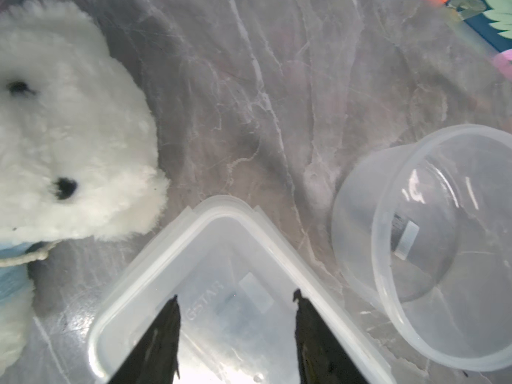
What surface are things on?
They are on a grey, marble-patterned surface.
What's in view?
A white plush toy, a rectangular clear container, a round clear container, dark gripper fingers and part of a colourful item.
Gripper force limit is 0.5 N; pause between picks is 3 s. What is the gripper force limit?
0.5 N
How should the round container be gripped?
Gently, by its rim
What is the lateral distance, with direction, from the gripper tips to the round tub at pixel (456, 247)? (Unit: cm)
right: 22.3 cm
